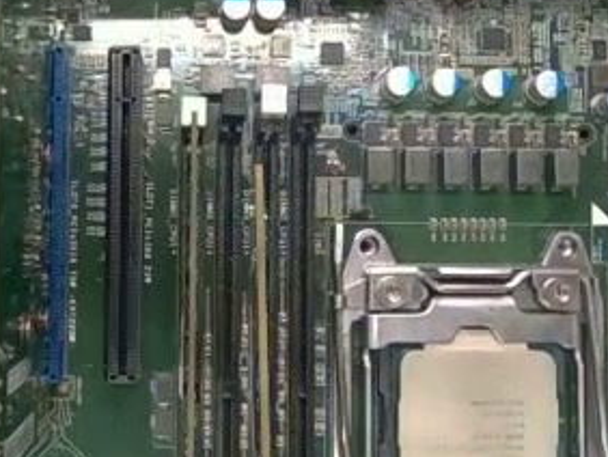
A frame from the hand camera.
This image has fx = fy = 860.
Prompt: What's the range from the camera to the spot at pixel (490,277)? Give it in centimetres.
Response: 24.1 centimeters

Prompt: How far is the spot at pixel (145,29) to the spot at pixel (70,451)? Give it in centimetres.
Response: 11.8 centimeters

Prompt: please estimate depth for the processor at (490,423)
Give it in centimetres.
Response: 23.6 centimeters

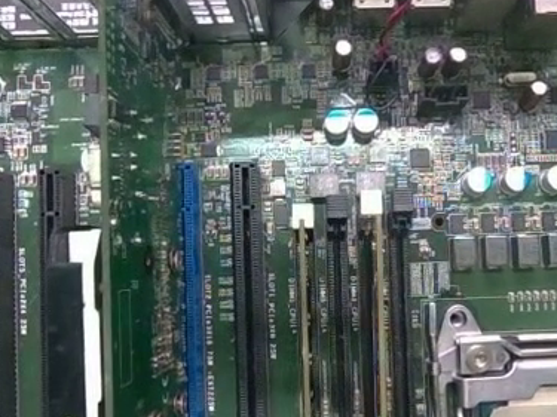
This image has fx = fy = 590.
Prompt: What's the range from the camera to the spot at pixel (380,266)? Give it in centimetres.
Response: 17.8 centimeters

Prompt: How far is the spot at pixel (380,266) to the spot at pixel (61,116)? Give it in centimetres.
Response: 11.7 centimeters

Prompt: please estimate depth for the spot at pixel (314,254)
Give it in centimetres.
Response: 19.1 centimeters

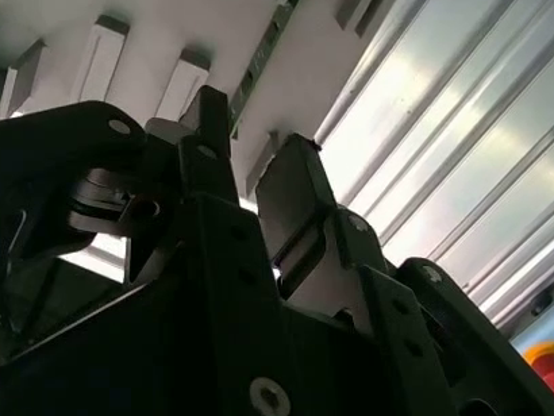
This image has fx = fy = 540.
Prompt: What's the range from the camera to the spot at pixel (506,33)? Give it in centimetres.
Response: 29.3 centimeters

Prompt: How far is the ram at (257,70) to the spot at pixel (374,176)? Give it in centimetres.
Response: 10.5 centimeters

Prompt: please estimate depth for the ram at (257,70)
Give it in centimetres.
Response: 28.7 centimeters

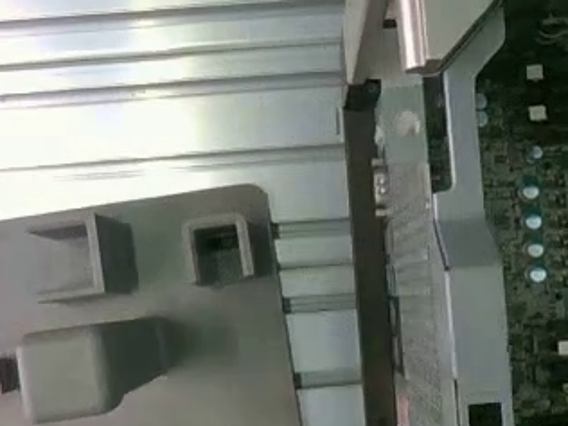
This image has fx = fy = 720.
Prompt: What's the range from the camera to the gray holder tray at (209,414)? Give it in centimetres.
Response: 36.0 centimeters

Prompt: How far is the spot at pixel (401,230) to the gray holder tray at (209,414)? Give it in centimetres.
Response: 14.4 centimeters

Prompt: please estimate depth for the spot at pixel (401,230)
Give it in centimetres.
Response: 29.5 centimeters

